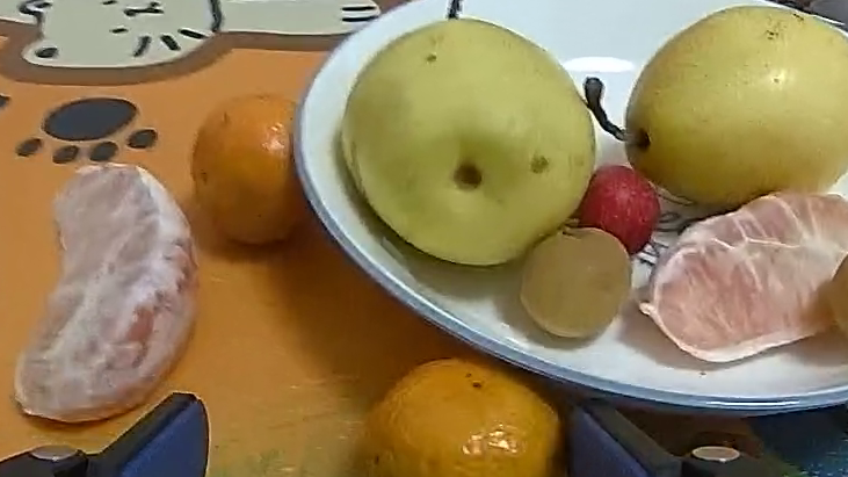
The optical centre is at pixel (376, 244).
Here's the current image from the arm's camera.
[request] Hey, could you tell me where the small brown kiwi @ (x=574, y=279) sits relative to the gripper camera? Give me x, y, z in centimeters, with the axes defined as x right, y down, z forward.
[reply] (4.4, 1.7, 19.8)
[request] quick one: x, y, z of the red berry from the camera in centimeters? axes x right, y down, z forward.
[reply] (6.0, -0.1, 21.5)
